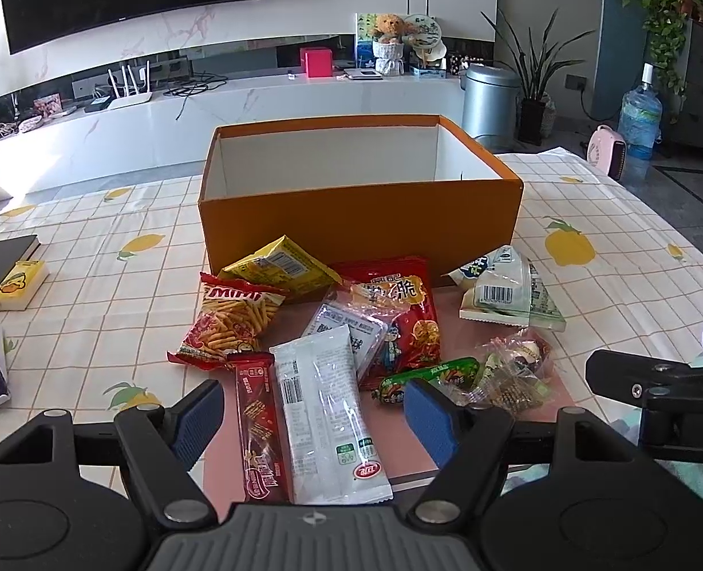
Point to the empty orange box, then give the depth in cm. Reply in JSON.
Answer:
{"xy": [358, 221], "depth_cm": 35.3}

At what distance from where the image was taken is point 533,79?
1807 millimetres

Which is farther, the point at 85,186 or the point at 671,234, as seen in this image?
the point at 85,186

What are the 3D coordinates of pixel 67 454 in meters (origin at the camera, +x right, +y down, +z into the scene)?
(-0.055, 0.033, 0.065)

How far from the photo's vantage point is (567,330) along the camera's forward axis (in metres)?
0.372

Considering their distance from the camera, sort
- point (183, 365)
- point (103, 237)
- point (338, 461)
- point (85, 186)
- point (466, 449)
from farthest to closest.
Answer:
1. point (85, 186)
2. point (103, 237)
3. point (183, 365)
4. point (338, 461)
5. point (466, 449)

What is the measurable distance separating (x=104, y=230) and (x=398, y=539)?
569 mm

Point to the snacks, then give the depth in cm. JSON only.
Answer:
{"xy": [341, 337], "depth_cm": 31.3}

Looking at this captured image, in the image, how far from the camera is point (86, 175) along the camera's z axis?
1.586 metres

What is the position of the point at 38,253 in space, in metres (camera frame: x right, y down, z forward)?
(-0.418, -0.044, 0.462)

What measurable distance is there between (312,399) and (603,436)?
0.733 ft

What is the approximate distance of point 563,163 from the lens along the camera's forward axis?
713 millimetres

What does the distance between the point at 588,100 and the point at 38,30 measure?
9.673 ft

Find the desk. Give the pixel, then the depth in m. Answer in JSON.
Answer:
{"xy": [94, 304], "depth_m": 0.388}

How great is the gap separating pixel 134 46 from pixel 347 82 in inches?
38.64

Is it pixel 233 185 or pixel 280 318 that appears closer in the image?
pixel 280 318

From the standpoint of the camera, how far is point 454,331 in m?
0.371

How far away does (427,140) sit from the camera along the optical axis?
53.5 centimetres

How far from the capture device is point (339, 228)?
13.92 inches

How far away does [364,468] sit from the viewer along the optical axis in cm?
25.0
